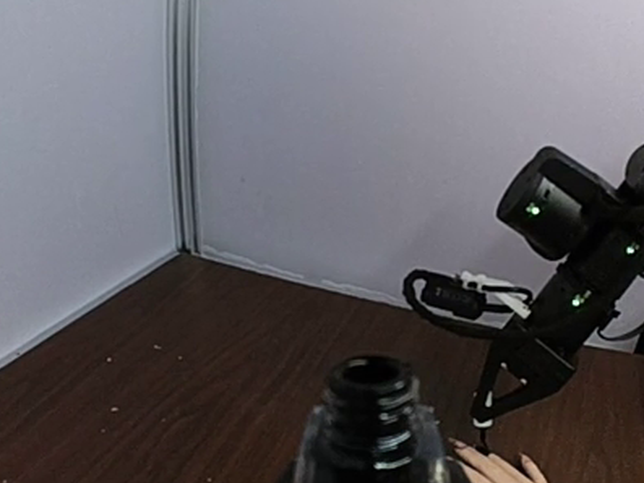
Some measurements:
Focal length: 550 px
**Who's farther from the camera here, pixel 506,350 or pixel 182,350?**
The more distant is pixel 182,350.

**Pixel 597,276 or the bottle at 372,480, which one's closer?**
Going with the bottle at 372,480.

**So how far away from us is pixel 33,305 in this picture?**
Somewhere near 623 mm.

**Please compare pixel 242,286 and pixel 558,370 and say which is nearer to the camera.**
The closer one is pixel 558,370.

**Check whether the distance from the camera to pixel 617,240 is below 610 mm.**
Yes.

